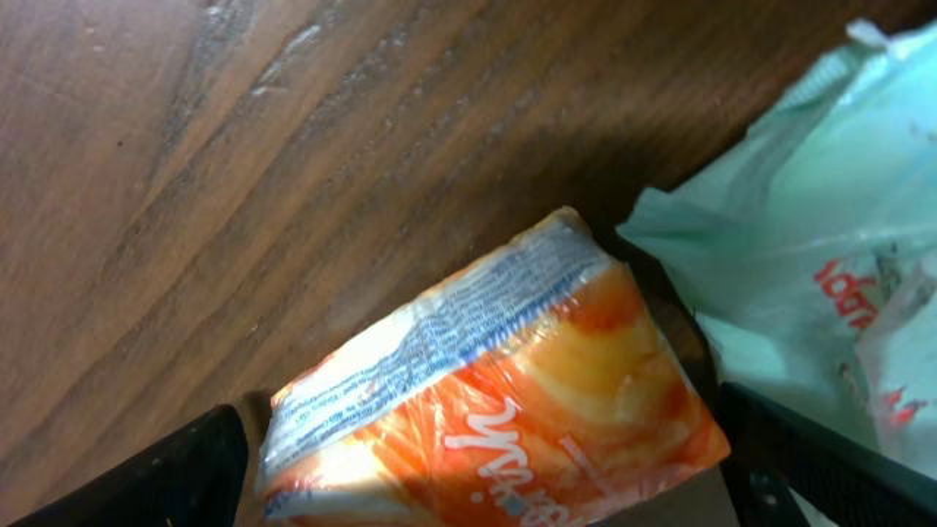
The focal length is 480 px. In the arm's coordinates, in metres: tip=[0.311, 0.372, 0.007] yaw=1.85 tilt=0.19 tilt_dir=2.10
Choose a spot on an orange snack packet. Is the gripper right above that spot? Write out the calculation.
Orange snack packet: pixel (502, 410)
Spot straight below the gripper: (463, 435)
Error right in the picture ≈ 0.003 m
Error up in the picture ≈ 0.019 m
Picture right, in the arm's axes = (cos(yaw), sin(yaw)) = (cos(1.85), sin(1.85)) = (-0.276, 0.961)
Picture up, in the arm's axes = (-sin(yaw), cos(yaw)) = (-0.961, -0.276)
Move = error right · picture right + error up · picture up = 0.003 · (-0.276, 0.961) + 0.019 · (-0.961, -0.276) = (-0.019, -0.002) m
Goal = tip + move = (0.311, 0.372) + (-0.019, -0.002) = (0.292, 0.370) m
Distance to move = √((-0.019)² + (-0.002)²) = 0.019 m
Lined up (within 0.02 m)? 0.019 < 0.02, so yes
